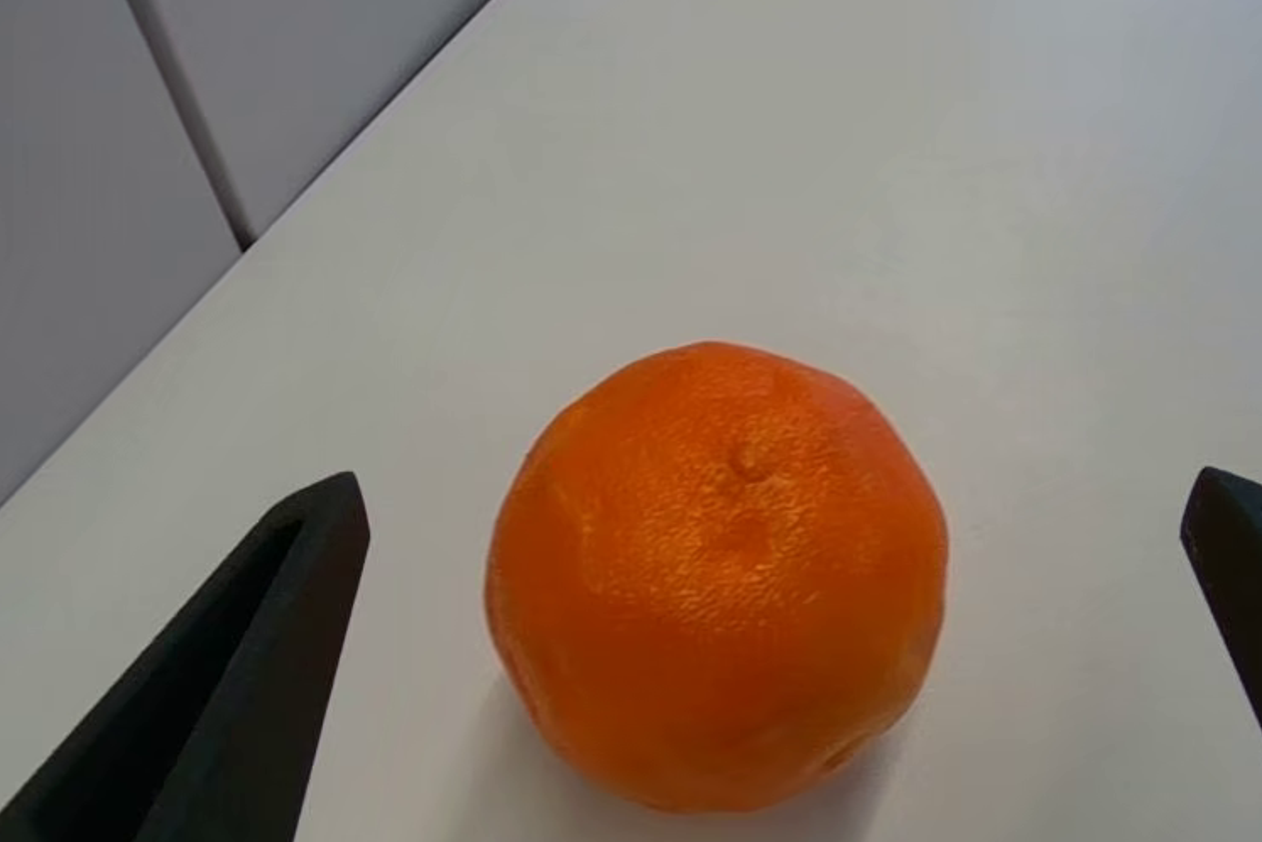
(1) Not the length, the width: how wide is the orange in mm?
Solution: 71
(2) The orange and the white table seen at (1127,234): which of them is farther from the lens?
Solution: white table
